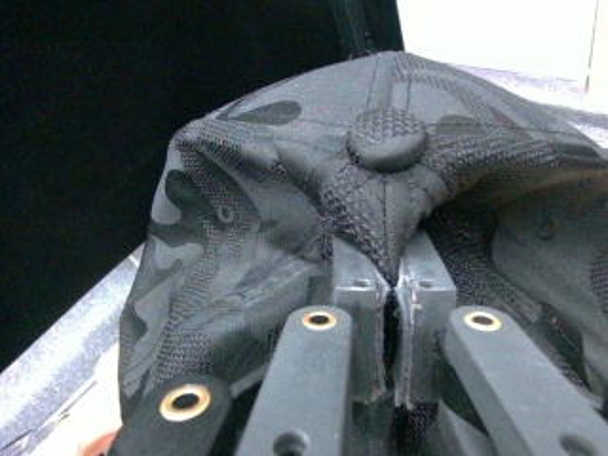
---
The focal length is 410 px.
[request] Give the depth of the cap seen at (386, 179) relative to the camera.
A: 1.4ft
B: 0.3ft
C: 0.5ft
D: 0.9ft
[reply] B
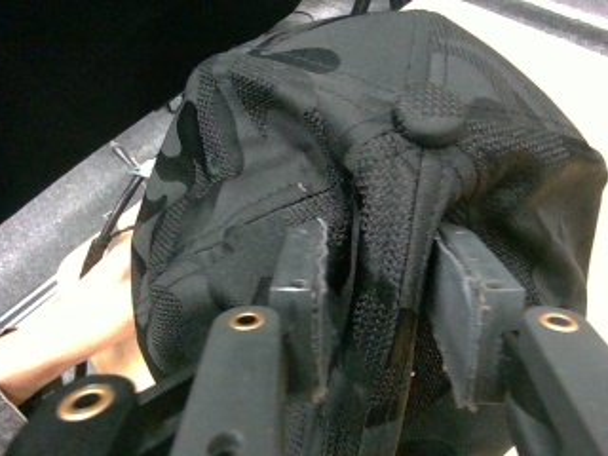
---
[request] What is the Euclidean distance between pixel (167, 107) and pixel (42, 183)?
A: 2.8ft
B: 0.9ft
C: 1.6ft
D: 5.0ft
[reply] C
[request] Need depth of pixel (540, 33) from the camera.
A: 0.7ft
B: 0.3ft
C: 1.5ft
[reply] C
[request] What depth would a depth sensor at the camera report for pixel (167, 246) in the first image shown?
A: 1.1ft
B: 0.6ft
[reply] B
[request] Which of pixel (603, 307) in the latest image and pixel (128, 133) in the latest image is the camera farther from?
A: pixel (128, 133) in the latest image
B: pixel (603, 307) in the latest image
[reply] A
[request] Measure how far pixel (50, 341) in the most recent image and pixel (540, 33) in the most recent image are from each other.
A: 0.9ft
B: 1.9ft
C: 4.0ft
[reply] B
